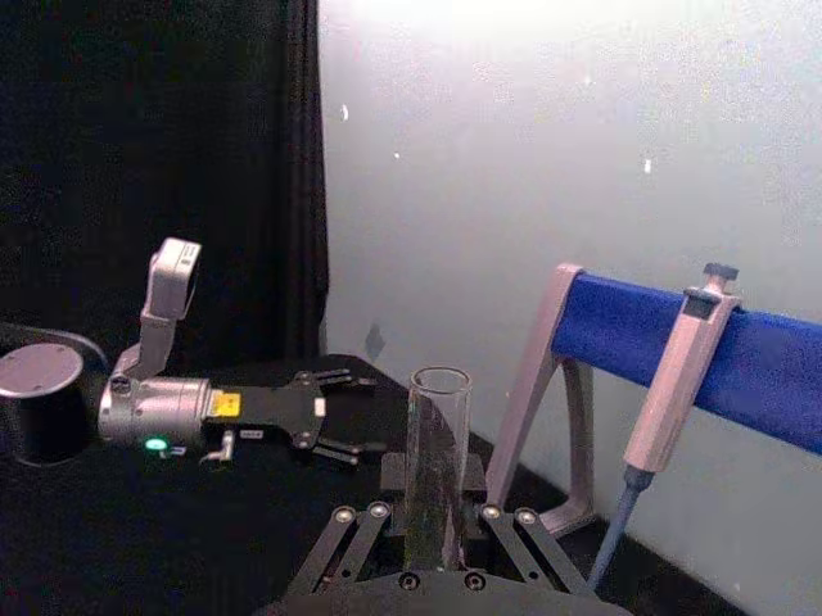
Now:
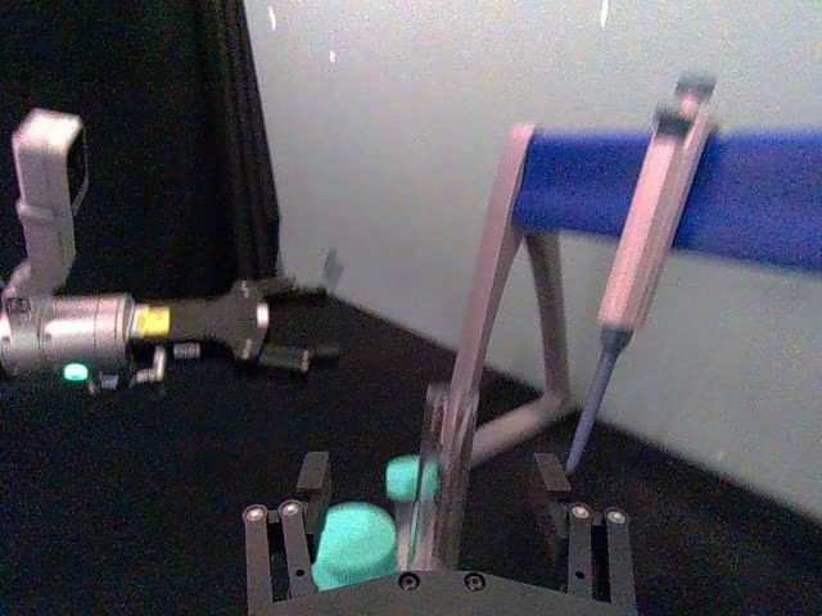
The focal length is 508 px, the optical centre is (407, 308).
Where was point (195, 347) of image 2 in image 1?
[259, 433]
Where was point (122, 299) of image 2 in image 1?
[203, 384]
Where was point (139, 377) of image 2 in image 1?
[209, 456]
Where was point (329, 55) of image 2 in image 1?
[393, 153]
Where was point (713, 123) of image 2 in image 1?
[735, 303]
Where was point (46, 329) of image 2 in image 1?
[139, 406]
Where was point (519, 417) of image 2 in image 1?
[543, 523]
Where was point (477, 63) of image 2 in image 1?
[528, 188]
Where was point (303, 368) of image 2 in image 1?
[352, 462]
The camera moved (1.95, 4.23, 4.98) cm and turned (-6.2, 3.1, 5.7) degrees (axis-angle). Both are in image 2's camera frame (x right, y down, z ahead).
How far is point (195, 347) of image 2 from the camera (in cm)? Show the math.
Same point in image 1: (259, 433)
Lens distortion: small
With the camera's turn undone = (259, 433) rotated by (6.2, -3.1, -5.7) degrees = (243, 393)
Parallax in x = 243 − 195 = 48 px
Pixels from centre = 243 − 407 = -164 px
Depth = (focal length × move right − pixels from centre × move ahead) ÷ parallax = (508 × 1.95 − (-164) × 4.98) ÷ 48 = (990.6 − (-816.72)) ÷ 48 = 1807.32 ÷ 48 = 37.7 cm
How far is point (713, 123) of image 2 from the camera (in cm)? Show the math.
Same point in image 1: (735, 303)
Lens distortion: small
With the camera's turn undone = (735, 303) rotated by (6.2, -3.1, -5.7) degrees = (696, 218)
Parallax in y = 218 − 123 = 95 px
Pixels from centre = 218 − 308 = -90 px
Depth = (focal length × move down − pixels from centre × move ahead) ÷ parallax = (508 × 4.23 − (-90) × 4.98) ÷ 95 = (2148.84 − (-448.2)) ÷ 95 = 2597.04 ÷ 95 = 27.3 cm
